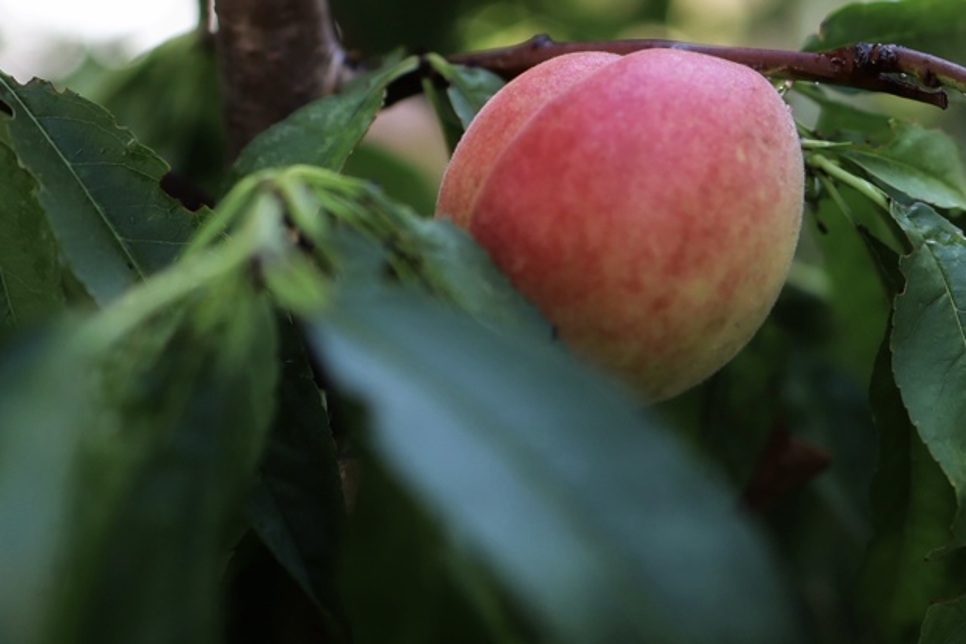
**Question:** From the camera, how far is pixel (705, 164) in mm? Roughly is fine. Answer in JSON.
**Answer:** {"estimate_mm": 367}

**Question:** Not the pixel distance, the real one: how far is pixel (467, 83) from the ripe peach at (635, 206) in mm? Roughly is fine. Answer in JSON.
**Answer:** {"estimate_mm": 84}

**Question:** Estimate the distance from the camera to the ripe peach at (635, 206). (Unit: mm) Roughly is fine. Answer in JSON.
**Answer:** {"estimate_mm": 361}

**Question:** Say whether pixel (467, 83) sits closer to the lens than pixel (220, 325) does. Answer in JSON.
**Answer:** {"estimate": false}

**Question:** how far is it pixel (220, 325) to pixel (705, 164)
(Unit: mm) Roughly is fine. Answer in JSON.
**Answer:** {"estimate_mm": 89}

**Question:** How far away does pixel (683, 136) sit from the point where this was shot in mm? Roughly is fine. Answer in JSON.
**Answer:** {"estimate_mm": 368}

